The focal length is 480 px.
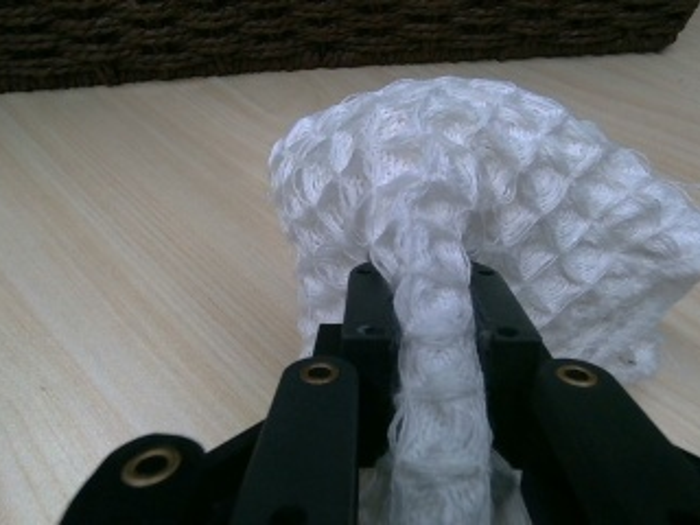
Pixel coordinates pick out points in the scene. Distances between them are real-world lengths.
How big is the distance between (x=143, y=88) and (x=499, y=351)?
0.736 ft

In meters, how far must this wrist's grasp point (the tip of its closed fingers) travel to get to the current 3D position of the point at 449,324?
0.031

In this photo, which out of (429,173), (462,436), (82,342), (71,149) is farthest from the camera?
(71,149)

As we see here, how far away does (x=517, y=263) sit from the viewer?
0.113 m

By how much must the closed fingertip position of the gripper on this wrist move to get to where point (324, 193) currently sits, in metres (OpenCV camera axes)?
(-0.020, -0.023, 0.002)

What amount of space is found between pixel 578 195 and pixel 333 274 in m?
0.063

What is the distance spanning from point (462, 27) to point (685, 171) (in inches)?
4.74

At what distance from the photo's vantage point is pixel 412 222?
0.308 feet

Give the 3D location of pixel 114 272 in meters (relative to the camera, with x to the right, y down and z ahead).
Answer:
(-0.085, 0.004, 0.176)

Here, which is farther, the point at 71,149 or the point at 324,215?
the point at 71,149

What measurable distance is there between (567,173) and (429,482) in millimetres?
75

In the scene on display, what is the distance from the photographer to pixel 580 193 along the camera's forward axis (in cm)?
10.9

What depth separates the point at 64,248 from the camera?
0.600ft

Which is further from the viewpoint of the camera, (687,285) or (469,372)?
(687,285)

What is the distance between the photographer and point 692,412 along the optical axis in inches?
5.67

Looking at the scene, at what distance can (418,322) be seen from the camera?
81 millimetres

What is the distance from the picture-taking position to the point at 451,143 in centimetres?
10.6

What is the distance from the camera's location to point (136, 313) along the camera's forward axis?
6.58 inches

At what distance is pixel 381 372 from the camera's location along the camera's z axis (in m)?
0.076

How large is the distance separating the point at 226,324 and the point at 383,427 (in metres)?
0.099

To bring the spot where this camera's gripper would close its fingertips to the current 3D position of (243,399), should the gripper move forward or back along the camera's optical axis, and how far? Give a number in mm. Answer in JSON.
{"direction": "forward", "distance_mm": 38}

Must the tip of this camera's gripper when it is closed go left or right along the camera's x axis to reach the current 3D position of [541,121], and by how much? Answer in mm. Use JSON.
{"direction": "right", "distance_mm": 32}

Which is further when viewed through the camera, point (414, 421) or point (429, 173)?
point (429, 173)

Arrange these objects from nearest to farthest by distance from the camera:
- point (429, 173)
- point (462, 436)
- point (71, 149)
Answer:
1. point (462, 436)
2. point (429, 173)
3. point (71, 149)

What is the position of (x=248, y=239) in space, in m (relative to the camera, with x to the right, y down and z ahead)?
(-0.039, -0.009, 0.184)

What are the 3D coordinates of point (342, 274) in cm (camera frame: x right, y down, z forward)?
(-0.2, 0.3, 12.3)
